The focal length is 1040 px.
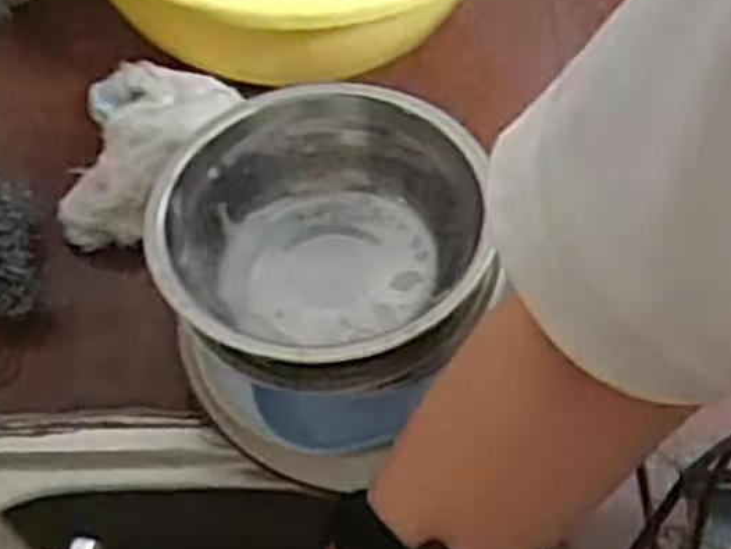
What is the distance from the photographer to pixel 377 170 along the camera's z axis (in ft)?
1.707

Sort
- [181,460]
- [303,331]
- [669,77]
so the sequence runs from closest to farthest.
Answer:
[669,77] < [303,331] < [181,460]

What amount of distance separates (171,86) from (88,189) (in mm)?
85

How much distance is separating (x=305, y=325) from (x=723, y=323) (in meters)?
0.235

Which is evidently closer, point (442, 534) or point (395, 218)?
point (442, 534)

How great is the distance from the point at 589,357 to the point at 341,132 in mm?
220

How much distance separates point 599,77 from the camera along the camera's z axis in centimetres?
32.0

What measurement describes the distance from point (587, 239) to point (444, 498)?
0.373 ft

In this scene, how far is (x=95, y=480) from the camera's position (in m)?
0.549

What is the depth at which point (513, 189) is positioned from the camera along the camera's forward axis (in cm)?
35.1

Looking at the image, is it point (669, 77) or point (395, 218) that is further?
point (395, 218)

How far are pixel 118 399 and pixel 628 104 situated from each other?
14.37 inches

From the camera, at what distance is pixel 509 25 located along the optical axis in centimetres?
74.0

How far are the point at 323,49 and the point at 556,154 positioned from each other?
12.92 inches

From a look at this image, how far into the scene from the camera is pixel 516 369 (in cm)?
35.6

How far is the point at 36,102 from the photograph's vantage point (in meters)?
0.765

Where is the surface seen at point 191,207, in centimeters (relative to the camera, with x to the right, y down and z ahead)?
(-8.5, -3.3, 50.3)

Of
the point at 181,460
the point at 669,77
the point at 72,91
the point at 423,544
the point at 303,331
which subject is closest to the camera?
the point at 669,77

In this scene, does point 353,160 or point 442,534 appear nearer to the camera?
point 442,534

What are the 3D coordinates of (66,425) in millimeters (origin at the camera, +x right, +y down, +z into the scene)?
(-161, 81, 560)

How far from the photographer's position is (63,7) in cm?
81.6

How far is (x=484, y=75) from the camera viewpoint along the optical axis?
727 mm

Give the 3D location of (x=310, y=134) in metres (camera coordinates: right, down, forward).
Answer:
(-0.028, -0.070, 0.517)
